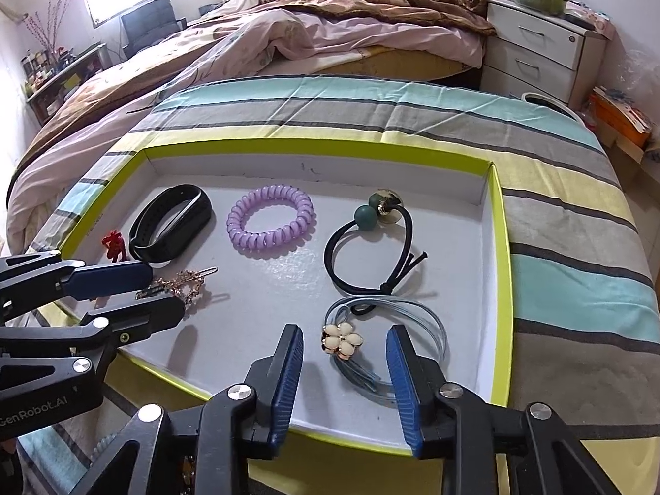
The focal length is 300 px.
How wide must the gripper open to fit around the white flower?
Somewhere near 0.7 inches.

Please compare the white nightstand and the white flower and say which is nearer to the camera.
That's the white flower.

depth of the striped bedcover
Depth: 4.4 inches.

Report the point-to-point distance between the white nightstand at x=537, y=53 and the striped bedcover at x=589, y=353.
Around 43.8 inches, point to point.

